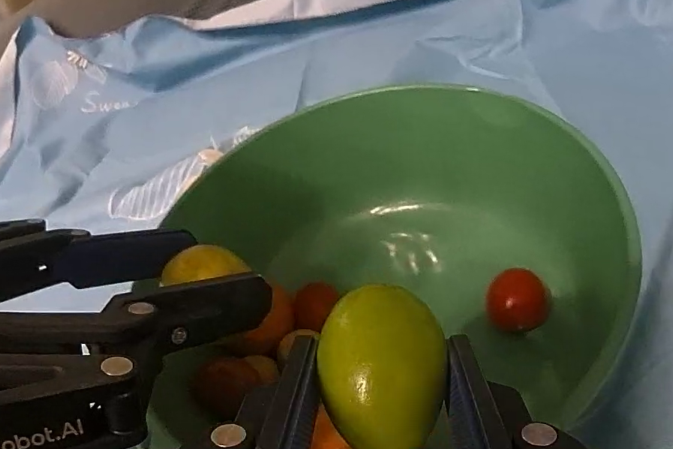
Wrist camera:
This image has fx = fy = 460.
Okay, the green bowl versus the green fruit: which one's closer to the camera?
the green fruit
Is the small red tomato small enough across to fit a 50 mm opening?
yes
